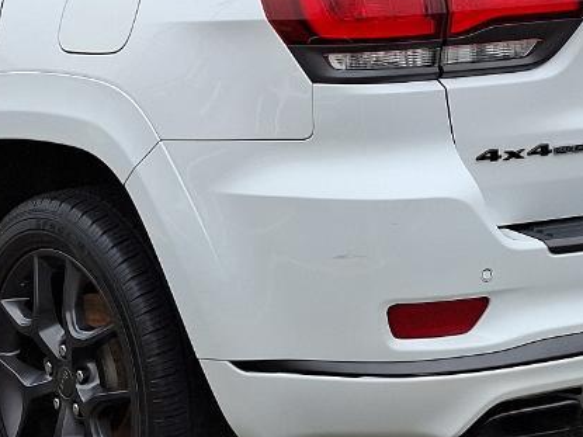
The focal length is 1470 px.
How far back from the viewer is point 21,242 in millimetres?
3110

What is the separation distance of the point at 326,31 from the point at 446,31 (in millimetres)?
206

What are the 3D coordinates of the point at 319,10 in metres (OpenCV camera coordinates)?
(0.05, -0.36, 2.53)

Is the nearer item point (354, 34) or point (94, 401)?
point (354, 34)

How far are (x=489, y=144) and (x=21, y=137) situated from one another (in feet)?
3.37

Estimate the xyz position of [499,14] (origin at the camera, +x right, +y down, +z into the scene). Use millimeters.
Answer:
(362, -355, 2545)

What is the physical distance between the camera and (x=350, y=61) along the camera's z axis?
2534 mm

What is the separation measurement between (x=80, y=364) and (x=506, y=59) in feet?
3.72

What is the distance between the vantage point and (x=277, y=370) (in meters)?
2.65

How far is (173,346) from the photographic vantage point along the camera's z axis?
2.81 m

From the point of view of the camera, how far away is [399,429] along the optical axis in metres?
2.64

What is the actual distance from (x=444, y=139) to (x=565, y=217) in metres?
0.30

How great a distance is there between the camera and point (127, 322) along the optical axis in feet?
9.34

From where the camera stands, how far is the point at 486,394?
8.44 feet

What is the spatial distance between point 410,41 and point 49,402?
1.27 m

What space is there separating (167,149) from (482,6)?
0.64 m

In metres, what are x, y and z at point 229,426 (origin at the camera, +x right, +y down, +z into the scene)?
(-0.12, 0.40, 2.84)

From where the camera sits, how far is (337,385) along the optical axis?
2620 millimetres

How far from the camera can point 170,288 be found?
2.77 meters
